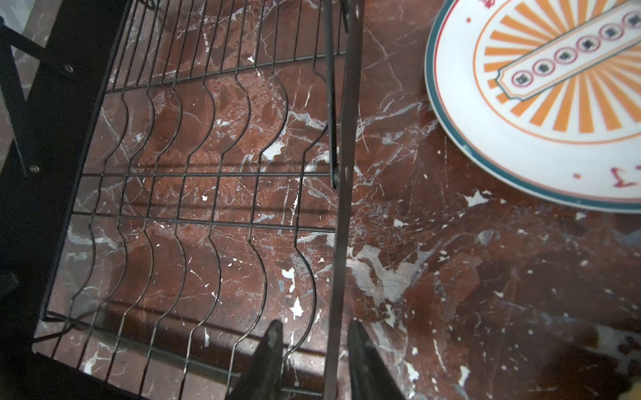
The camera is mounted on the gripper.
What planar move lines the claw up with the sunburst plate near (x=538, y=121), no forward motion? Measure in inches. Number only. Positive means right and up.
[5.5, 2.6]
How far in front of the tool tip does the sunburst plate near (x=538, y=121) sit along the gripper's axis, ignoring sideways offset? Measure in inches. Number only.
3.4
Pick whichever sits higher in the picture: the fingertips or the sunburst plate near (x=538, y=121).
the sunburst plate near (x=538, y=121)
